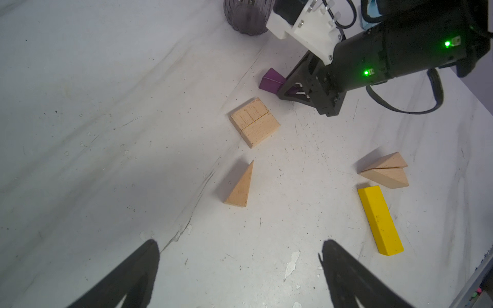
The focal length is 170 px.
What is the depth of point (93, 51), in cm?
26.6
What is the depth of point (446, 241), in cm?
28.1
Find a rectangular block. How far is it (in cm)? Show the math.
Pixel: (389, 245)
Edge pixels: (369, 224), (391, 216)
Apparent size = sqrt((391 - 369)^2 + (224 - 216)^2) = 23 px
Real size: about 3.4 cm
Depth = focal length * real size / apparent size = 170 * 3.4 / 23 = 25.1 cm
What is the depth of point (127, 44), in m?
0.281
